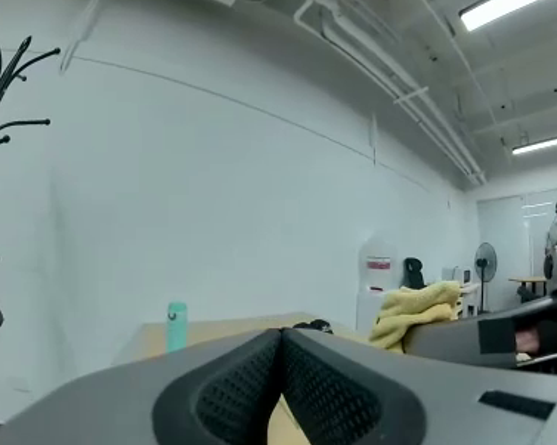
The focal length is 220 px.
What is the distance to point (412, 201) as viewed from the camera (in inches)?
113.62

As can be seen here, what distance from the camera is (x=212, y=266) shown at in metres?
1.293

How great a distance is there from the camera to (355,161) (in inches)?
86.03

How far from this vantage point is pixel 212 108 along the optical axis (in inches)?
53.87

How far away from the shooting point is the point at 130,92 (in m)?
1.080

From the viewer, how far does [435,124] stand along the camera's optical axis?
259.7cm

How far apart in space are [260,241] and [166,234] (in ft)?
1.975

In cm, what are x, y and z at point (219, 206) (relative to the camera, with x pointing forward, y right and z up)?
(135.2, -36.4, 10.0)

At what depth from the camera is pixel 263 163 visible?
155.9 cm

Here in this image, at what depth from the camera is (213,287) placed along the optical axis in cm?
128.2

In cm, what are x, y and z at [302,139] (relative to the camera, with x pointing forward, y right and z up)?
(179.1, 19.6, 69.0)

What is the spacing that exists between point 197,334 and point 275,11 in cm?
284.4

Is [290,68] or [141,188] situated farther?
[290,68]

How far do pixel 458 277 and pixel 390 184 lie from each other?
172.7 centimetres

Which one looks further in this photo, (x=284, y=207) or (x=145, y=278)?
(x=284, y=207)

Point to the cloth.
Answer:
[417,314]

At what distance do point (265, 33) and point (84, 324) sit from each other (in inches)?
101.01

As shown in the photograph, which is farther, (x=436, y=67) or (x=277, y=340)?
(x=436, y=67)
